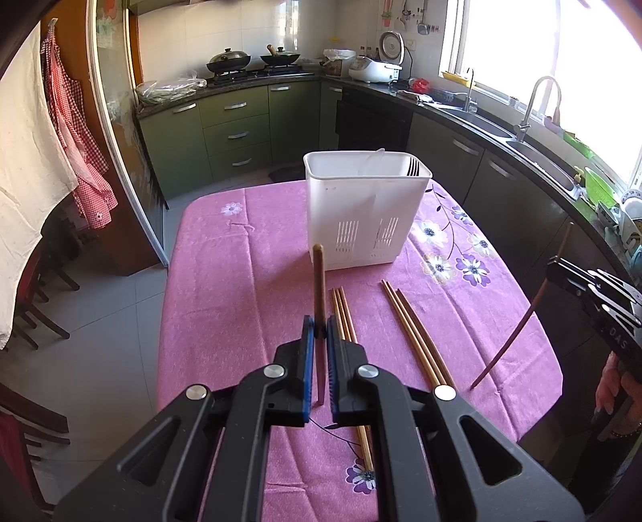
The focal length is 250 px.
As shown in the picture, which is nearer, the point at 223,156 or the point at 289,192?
the point at 289,192

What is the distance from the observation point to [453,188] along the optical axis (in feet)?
3.031

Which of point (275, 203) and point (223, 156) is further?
point (223, 156)

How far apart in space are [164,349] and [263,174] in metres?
1.807

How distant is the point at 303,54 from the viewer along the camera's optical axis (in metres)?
1.605

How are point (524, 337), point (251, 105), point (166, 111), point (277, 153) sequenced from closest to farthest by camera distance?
1. point (524, 337)
2. point (166, 111)
3. point (251, 105)
4. point (277, 153)

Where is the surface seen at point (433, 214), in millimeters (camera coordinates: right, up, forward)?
(235, 101, 461)

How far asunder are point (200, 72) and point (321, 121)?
1063 mm

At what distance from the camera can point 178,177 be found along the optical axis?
58.12 inches

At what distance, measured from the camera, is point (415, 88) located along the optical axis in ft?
3.874

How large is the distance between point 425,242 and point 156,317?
1.243 meters

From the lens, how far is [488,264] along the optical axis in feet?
1.238

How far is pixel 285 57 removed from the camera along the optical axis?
1322mm

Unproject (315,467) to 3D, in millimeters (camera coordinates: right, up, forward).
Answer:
(-3, -211, 191)

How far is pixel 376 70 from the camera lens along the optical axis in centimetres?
113.6

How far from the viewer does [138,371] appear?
2.800 feet

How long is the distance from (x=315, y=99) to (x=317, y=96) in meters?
0.026
